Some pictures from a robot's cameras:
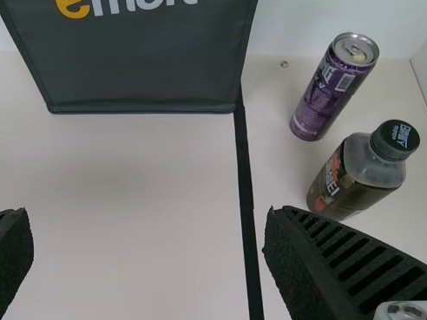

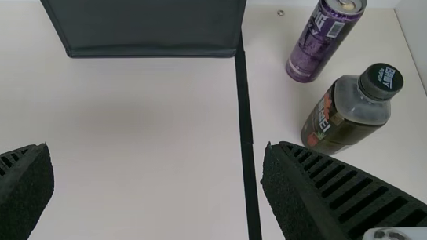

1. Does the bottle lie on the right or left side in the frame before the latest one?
right
